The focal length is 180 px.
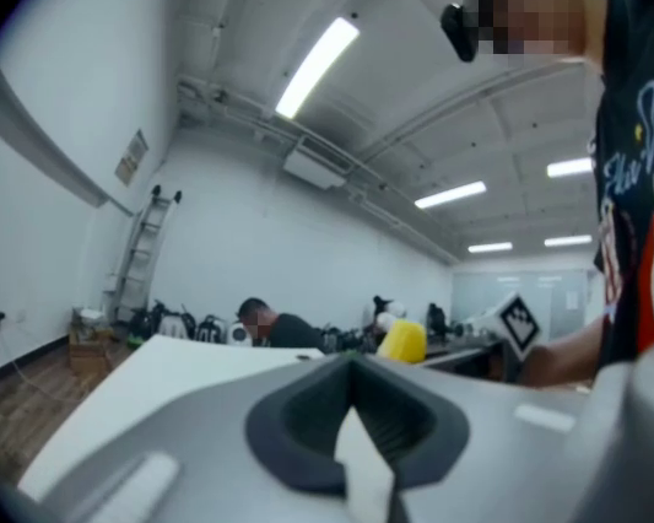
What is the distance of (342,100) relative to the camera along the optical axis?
2.047 meters

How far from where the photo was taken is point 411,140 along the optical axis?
2627mm

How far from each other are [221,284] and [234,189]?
4.723 feet

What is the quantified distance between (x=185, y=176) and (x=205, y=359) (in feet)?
9.621

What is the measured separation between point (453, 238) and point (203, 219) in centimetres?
720.2

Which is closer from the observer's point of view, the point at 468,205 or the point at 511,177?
the point at 511,177

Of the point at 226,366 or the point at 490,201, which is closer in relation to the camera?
the point at 226,366

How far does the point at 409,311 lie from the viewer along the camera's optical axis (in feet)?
15.666

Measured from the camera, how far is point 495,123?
1.700m

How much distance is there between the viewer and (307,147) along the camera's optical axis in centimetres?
244.3

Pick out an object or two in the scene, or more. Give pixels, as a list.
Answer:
- corn cob (404, 341)

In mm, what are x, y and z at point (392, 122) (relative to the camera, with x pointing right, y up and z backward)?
(873, 2003, -2169)

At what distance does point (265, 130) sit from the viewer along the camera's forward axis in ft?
7.772

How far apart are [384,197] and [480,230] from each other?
370.1cm

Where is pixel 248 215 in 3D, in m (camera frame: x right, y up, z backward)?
(-1.234, 0.715, -2.789)

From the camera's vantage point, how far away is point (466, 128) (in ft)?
6.619

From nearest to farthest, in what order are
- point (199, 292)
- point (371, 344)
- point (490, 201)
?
point (199, 292) < point (371, 344) < point (490, 201)

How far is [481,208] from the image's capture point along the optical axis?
381.2 centimetres
